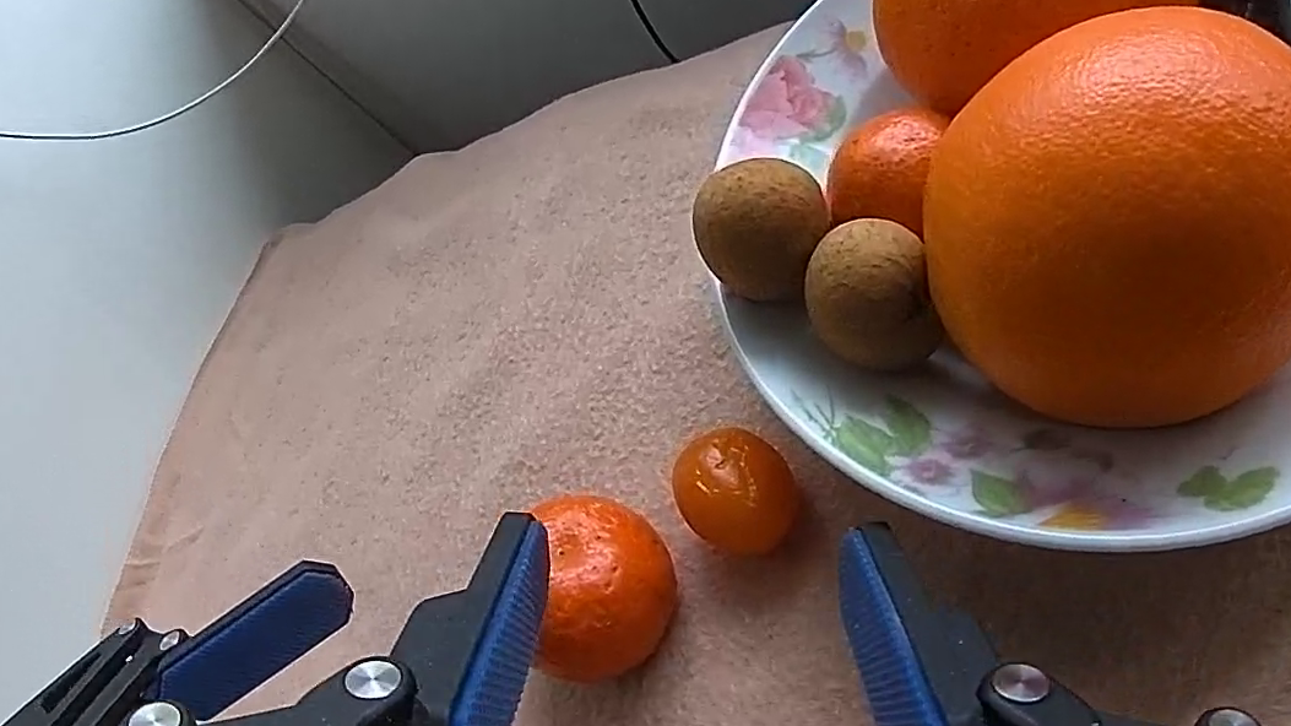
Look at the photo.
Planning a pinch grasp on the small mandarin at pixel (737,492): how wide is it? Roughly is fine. Approximately 0.03 metres.
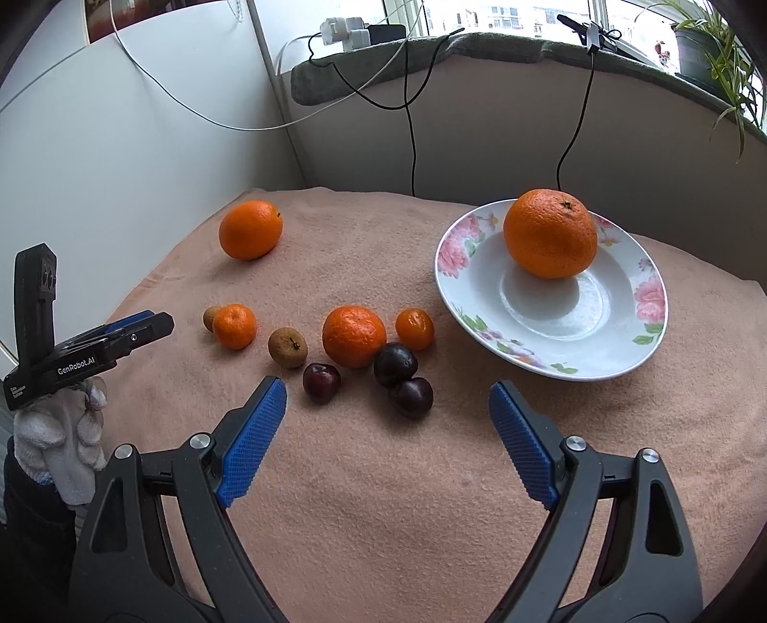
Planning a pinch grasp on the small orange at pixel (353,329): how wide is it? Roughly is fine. Approximately 0.04 metres.
